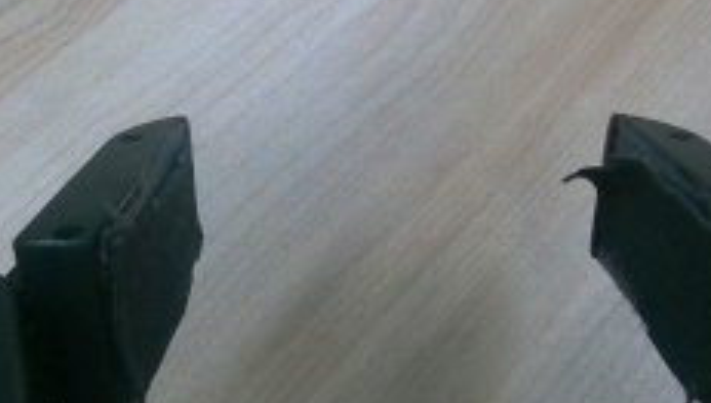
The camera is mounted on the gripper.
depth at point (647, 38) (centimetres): 14.5
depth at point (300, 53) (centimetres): 14.5
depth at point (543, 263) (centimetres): 13.1
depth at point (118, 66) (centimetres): 14.5
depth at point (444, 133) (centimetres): 13.9
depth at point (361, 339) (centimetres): 12.7
